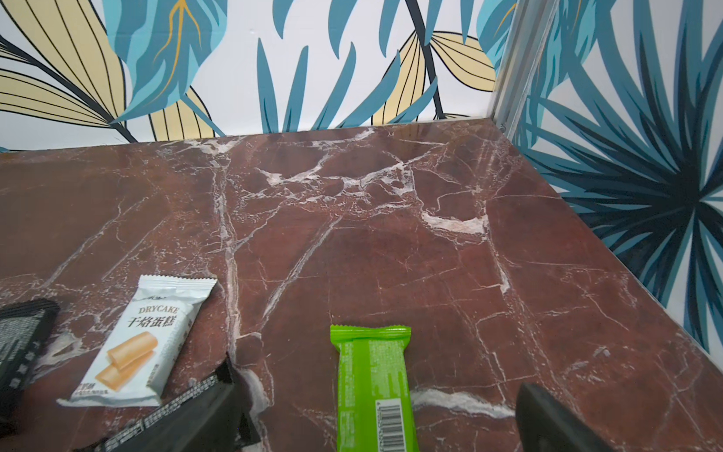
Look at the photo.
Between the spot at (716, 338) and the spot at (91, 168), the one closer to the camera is the spot at (716, 338).
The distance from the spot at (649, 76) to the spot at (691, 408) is 0.26 meters.
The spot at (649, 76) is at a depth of 0.26 meters.
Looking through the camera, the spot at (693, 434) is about 0.16 meters away.
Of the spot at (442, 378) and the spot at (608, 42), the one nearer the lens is the spot at (442, 378).
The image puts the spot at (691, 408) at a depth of 0.17 meters.
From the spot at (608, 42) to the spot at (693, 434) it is 0.33 meters.
